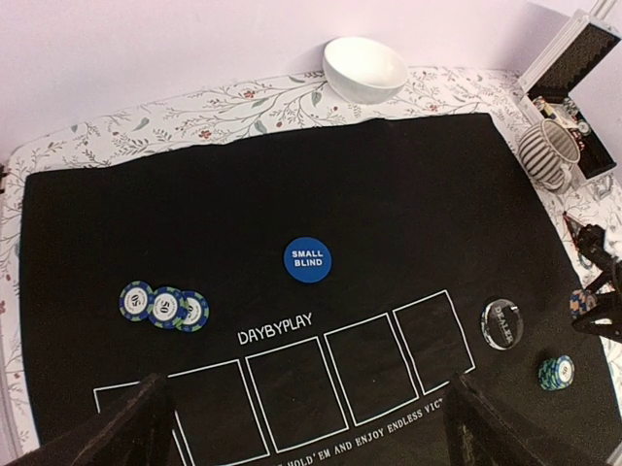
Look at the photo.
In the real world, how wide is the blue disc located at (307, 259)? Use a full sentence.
The physical width of the blue disc located at (307, 259) comes out to 4.8 centimetres.

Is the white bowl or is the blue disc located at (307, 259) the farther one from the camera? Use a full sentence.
Looking at the white bowl and the blue disc located at (307, 259), the one further back is the white bowl.

